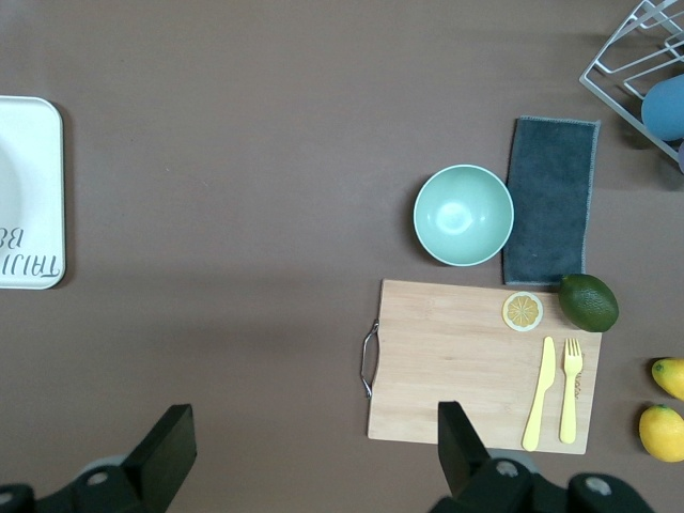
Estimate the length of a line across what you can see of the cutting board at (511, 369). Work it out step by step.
True size ≈ 32.2 cm
Edges: (378, 359), (596, 376)
Size in pixels = √((596 − 378)² + (376 − 359)²) = 219 px
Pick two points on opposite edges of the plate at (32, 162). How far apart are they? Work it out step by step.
True size ≈ 26.6 cm
Edges: (32, 97), (32, 289)
Size in pixels = 289 − 97 = 192 px
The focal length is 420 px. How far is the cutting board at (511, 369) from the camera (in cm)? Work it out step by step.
Distance from the camera = focal length × true size ÷ size in pixels = 420 × 32.2 ÷ 219 = 61.8 cm
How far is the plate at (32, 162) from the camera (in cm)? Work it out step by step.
Distance from the camera = focal length × true size ÷ size in pixels = 420 × 26.6 ÷ 192 = 58.2 cm
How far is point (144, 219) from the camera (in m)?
0.582
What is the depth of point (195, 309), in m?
0.593
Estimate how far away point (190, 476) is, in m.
0.612
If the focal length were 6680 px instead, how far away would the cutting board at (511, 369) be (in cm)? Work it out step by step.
Distance from the camera = focal length × true size ÷ size in pixels = 6680 × 32.2 ÷ 219 = 982.2 cm
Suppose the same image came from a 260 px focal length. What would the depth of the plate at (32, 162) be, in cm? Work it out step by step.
Distance from the camera = focal length × true size ÷ size in pixels = 260 × 26.6 ÷ 192 = 36.0 cm
